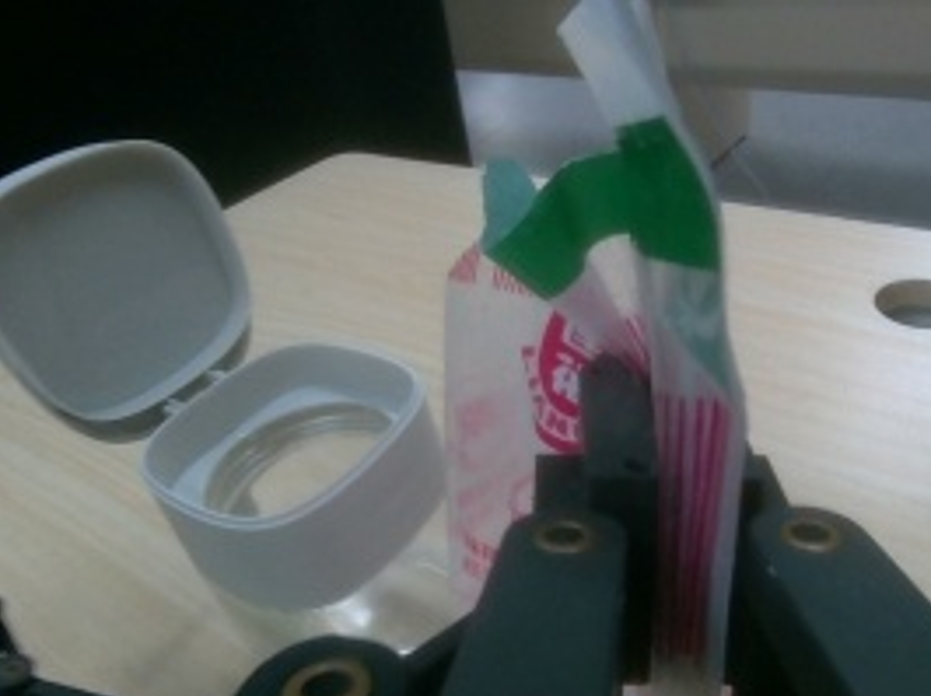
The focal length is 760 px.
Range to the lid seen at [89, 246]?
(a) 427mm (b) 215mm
b

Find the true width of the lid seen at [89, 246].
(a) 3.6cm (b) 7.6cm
b

